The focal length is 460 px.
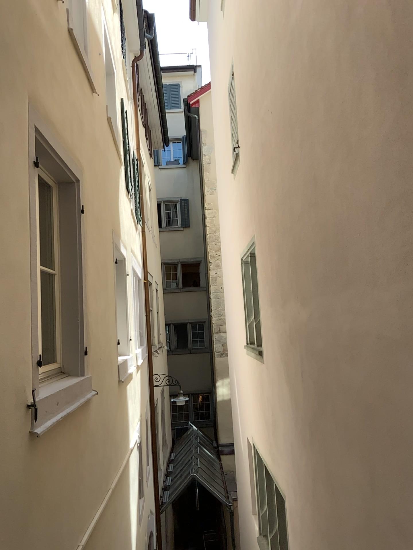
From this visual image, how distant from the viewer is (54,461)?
2.59 metres

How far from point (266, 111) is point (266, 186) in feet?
2.22

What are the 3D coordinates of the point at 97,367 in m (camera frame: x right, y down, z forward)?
(-0.96, 0.82, 4.00)

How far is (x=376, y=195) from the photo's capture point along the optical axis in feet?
6.24

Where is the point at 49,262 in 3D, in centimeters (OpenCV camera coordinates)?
(-122, -9, 354)

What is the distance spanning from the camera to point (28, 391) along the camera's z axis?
2246mm

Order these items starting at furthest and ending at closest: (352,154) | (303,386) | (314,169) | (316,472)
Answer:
(303,386)
(316,472)
(314,169)
(352,154)

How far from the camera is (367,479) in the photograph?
2.16m

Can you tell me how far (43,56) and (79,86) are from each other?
105 centimetres

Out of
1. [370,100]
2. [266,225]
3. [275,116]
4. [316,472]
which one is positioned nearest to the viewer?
[370,100]

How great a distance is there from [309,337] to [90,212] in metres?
2.12

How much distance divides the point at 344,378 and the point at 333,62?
164 centimetres

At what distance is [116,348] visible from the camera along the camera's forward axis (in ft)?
16.1

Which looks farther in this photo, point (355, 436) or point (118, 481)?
point (118, 481)

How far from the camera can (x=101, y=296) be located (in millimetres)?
4383

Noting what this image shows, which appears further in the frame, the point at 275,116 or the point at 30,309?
the point at 275,116

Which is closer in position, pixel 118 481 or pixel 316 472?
pixel 316 472

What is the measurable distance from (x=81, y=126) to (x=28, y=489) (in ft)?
8.97

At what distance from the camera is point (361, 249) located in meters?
2.12

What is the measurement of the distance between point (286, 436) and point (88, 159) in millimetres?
2956

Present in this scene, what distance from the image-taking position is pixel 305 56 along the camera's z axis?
2779 mm

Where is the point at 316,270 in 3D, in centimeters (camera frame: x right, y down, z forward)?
(69, -2, 290)

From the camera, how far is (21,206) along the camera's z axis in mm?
2266
